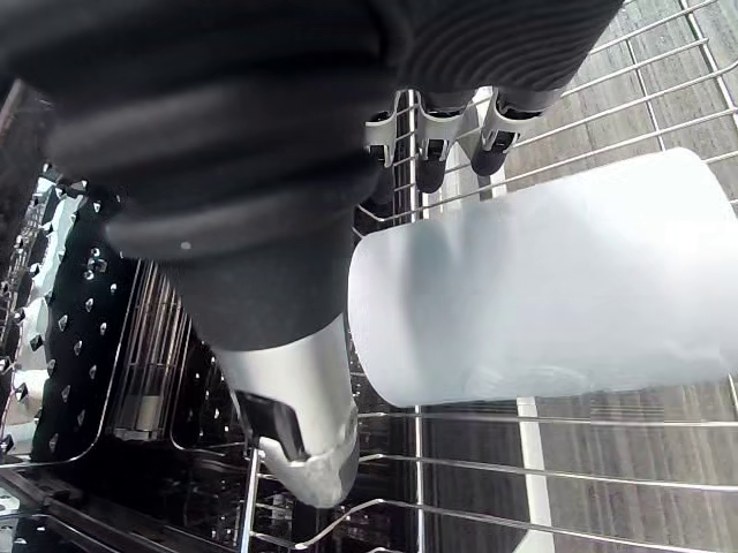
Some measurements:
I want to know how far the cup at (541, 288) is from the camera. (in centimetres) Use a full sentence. From the lens, the cup at (541, 288) is about 11.5 cm away.
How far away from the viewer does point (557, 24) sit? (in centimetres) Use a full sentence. Point (557, 24) is at a depth of 5.1 cm.
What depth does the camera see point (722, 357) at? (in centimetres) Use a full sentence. The depth of point (722, 357) is 9.8 cm.
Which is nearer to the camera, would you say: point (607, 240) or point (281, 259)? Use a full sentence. Checking point (607, 240) against point (281, 259), the one with less depth is point (281, 259).
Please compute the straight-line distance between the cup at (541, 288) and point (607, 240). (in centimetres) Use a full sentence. The distance from the cup at (541, 288) to point (607, 240) is 2.5 cm.
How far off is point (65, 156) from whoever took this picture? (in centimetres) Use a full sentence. The camera sees point (65, 156) at a depth of 4.9 cm.
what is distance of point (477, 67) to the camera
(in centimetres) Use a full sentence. Point (477, 67) is at a depth of 6.5 cm.
